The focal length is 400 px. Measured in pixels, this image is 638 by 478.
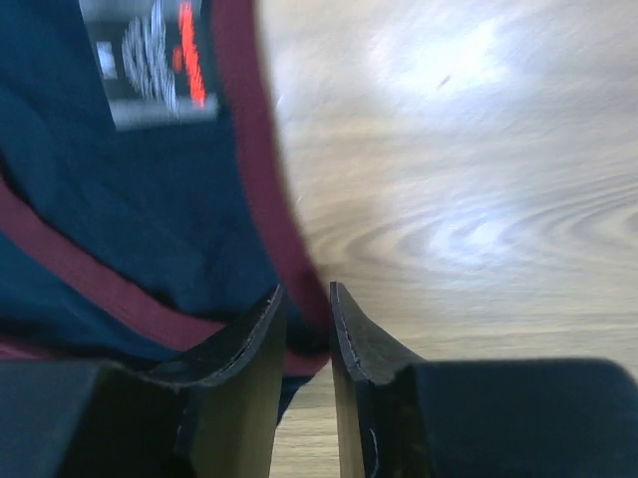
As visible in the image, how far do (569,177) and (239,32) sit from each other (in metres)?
0.13

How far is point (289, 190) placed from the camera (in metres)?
0.15

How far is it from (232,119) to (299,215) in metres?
0.04

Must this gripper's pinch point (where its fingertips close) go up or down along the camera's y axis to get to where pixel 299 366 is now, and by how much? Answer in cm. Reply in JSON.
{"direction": "down", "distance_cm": 3.5}

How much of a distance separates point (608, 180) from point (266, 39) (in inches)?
5.35

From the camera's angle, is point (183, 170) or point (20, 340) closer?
point (183, 170)

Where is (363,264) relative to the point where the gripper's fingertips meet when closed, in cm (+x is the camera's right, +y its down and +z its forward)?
(2.3, -1.0, 1.3)

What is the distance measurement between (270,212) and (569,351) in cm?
14.0

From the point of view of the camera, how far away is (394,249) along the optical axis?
15.9cm

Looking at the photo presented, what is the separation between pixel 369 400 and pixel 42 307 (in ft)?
0.60

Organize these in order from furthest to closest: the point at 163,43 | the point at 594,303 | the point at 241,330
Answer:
the point at 594,303
the point at 163,43
the point at 241,330

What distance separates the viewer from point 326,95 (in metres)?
0.14

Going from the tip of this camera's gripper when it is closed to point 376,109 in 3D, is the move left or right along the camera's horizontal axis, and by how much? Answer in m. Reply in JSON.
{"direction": "right", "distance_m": 0.025}

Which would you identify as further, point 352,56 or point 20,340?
point 20,340

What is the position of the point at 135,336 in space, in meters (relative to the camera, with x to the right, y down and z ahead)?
(-0.083, 0.042, 0.175)

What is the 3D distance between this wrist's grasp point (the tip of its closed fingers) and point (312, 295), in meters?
0.02

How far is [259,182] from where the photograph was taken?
15.1cm

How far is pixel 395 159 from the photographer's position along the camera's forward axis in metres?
0.15

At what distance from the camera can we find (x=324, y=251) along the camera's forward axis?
0.530 ft

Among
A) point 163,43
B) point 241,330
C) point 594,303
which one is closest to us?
point 241,330

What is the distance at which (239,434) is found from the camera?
0.07 meters

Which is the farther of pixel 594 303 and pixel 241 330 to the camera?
pixel 594 303

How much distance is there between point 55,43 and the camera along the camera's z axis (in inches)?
5.54

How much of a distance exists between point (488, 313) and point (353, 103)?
4.01 inches

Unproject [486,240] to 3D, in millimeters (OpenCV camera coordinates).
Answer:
(66, -1, 155)

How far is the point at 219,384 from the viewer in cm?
6.1

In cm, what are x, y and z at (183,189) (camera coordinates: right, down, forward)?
(-5.4, -2.0, 15.4)
